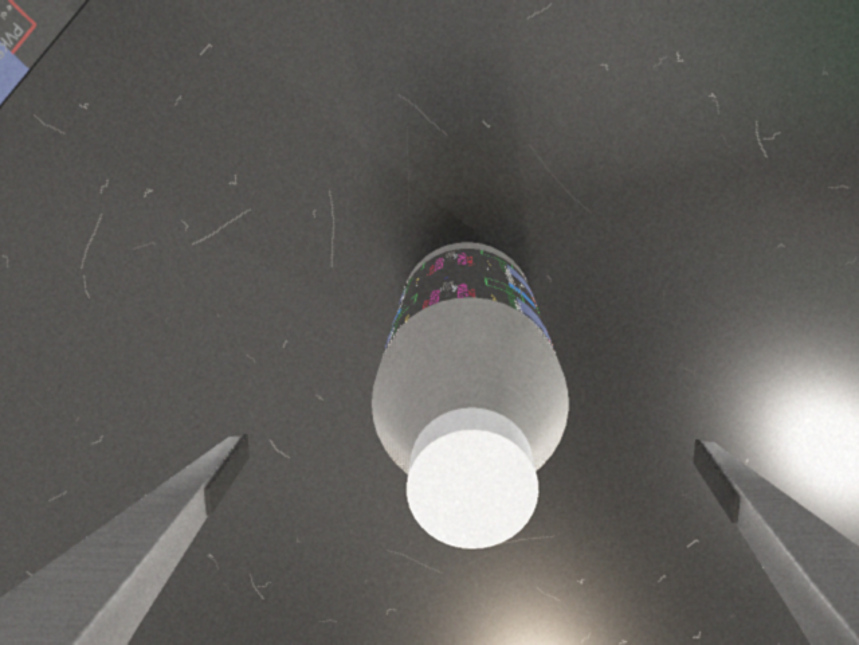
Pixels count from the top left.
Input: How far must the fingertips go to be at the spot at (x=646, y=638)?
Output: About 10 inches from the spot at (x=646, y=638).
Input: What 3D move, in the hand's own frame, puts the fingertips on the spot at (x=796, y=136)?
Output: Estimate: 5 inches to the right, 3 inches up and 6 inches forward.
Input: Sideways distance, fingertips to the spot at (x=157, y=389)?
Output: About 6 inches to the left.
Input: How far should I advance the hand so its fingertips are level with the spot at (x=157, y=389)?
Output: Roughly 6 inches ahead of the tips.
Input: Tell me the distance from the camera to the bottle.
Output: Maybe 7 inches.
